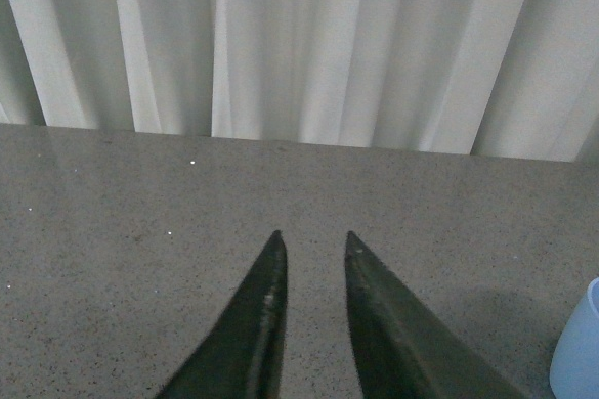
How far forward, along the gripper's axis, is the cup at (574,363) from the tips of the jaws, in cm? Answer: Roughly 11.5 cm.
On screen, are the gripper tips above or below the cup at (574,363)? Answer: In the image, the gripper tips are above the cup at (574,363).
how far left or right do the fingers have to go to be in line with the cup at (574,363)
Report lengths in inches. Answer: Maybe 8.9 in to the right.
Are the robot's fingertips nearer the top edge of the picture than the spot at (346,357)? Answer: Yes.
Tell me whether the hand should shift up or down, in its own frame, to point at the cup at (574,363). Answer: Move down.
